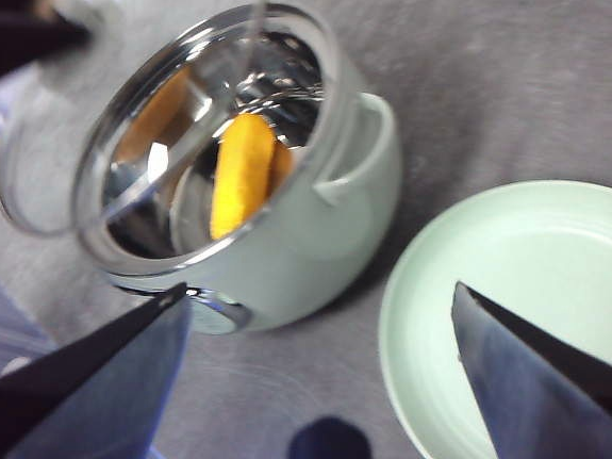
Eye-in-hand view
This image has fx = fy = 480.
Please report the left/right offset of the plate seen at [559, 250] from the gripper. Report lengths in inches. Roughly is fine.
Right by 6 inches.
If I'm looking through this camera, how far away is the plate in inches? Roughly is fine.
13 inches.
Q: how far are the fingertips from the lid seen at [135, 145] in inches? Roughly is fine.
13 inches.
